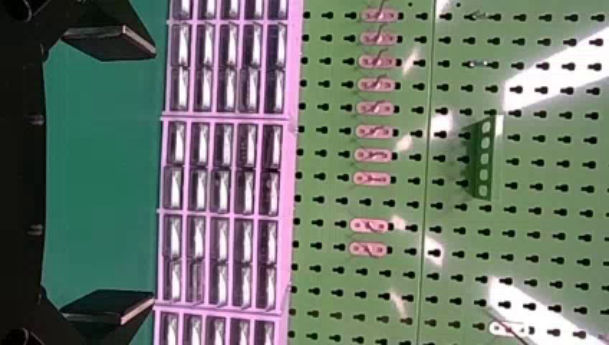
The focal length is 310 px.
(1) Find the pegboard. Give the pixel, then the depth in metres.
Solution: (458, 273), 0.64 m
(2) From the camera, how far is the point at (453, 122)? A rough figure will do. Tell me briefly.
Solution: About 0.65 m.
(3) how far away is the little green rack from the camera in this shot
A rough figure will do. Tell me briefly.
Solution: I'd say 0.60 m.
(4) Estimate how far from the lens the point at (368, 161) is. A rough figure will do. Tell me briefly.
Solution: Around 0.66 m.
